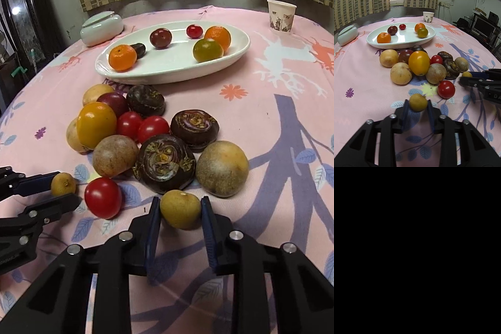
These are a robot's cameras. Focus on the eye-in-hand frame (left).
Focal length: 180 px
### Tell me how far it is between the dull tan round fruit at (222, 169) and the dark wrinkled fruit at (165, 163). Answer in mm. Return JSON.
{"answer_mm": 40}

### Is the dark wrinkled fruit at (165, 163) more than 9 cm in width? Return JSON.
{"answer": false}

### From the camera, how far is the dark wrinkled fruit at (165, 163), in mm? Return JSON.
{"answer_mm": 128}

